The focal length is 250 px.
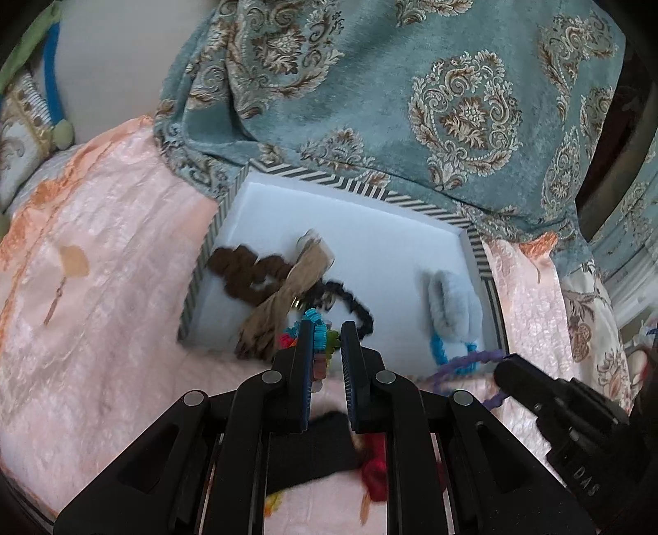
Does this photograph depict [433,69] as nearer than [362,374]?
No

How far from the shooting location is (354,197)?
321 mm

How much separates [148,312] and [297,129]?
30.3 centimetres

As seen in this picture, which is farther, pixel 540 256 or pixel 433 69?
pixel 540 256

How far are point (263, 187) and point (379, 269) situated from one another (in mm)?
175

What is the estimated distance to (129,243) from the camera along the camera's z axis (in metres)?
0.205

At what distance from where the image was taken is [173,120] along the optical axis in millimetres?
269

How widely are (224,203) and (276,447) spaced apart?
0.222 metres

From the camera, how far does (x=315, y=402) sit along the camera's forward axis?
19.1 centimetres

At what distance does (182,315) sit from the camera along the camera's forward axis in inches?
6.51

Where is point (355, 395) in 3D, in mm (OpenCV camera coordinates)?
(9, 39, 72)

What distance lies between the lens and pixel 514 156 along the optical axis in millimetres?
317

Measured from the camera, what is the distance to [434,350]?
240mm

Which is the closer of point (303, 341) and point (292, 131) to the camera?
point (303, 341)

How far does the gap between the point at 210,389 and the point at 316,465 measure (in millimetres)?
100

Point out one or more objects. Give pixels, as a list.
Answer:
- multicoloured bracelet (319, 333)

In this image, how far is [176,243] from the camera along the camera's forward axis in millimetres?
235

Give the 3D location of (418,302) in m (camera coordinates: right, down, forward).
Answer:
(0.105, 0.036, 0.270)
